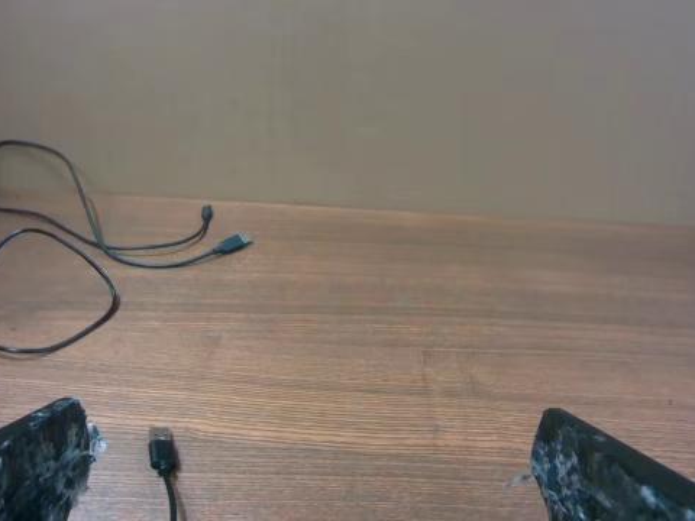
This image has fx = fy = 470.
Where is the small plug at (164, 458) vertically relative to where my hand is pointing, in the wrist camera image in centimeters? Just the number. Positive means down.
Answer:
15
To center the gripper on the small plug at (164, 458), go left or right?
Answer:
left
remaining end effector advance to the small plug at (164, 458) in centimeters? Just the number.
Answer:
13
